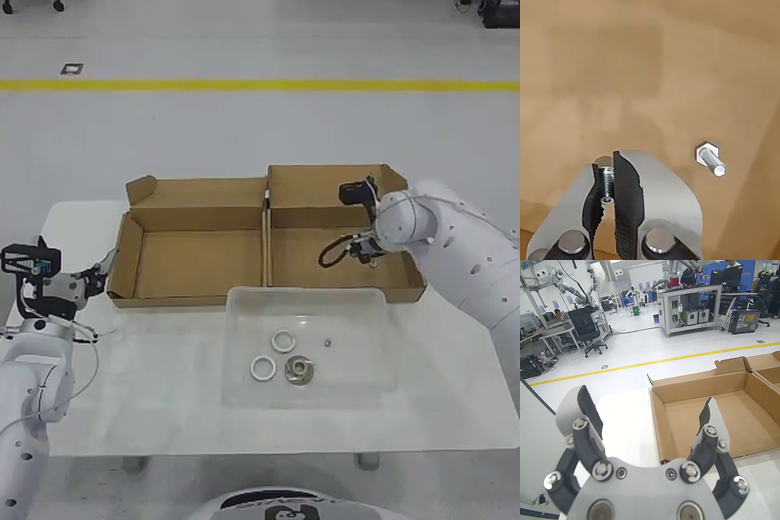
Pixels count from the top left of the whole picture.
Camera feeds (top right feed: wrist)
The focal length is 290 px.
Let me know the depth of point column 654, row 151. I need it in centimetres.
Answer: 19 cm
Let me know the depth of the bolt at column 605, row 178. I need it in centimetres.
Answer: 12 cm
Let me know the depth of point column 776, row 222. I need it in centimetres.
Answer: 20 cm
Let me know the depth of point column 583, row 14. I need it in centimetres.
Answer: 17 cm
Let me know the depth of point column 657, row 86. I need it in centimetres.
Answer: 18 cm
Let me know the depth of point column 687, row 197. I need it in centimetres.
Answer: 10 cm
